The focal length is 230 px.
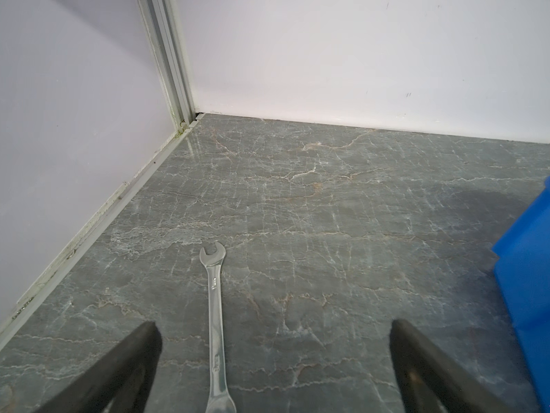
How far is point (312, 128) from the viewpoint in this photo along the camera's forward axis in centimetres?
38.9

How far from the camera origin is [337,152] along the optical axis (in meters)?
0.34

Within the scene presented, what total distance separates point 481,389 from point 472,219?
249 millimetres

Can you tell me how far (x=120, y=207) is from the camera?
272 mm

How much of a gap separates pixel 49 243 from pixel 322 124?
0.40 m

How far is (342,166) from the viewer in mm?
321

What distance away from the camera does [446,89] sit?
364 mm

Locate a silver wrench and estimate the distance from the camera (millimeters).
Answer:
(215, 321), 184 millimeters

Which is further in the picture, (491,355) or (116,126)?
(116,126)

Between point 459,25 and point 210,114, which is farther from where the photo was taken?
point 210,114

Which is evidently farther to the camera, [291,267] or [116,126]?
[116,126]

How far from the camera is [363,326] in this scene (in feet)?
0.60

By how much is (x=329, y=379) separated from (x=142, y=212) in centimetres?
24.1

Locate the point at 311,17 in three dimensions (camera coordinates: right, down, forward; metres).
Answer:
(0.053, -0.261, 0.342)

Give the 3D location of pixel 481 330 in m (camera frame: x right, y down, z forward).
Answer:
(0.157, 0.088, 0.181)

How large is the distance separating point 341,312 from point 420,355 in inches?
4.67

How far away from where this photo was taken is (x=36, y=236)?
0.806 feet

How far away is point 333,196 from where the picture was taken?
0.920 ft
